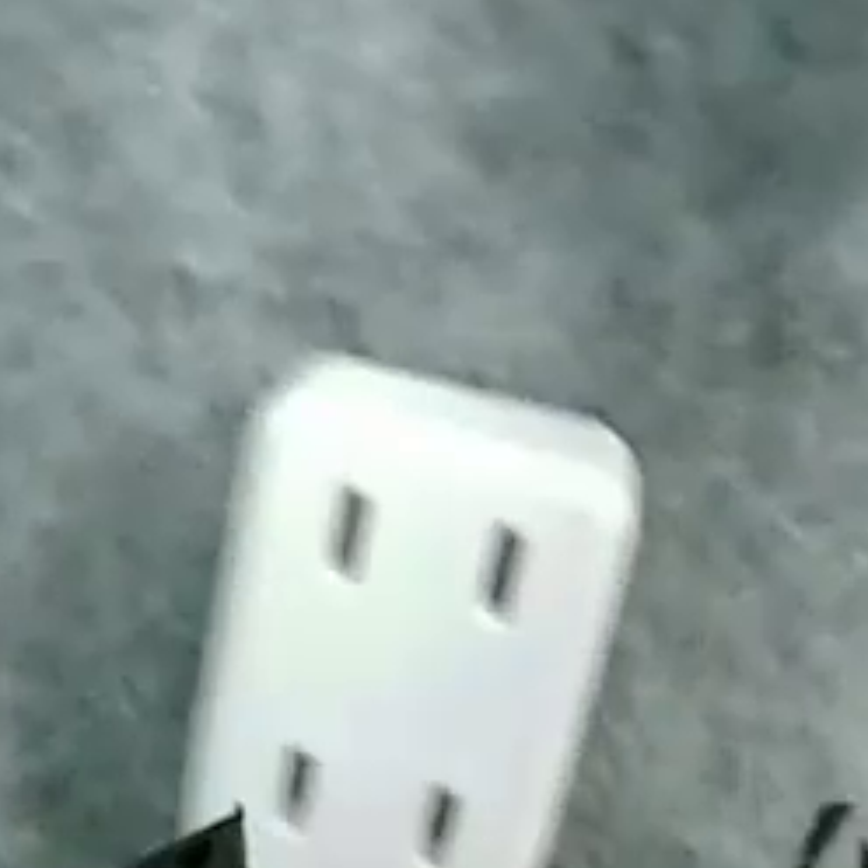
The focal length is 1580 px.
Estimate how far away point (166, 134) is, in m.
0.130
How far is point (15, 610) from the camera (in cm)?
14.6
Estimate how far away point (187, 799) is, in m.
0.149
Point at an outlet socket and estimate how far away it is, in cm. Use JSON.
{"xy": [414, 677], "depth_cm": 12.2}
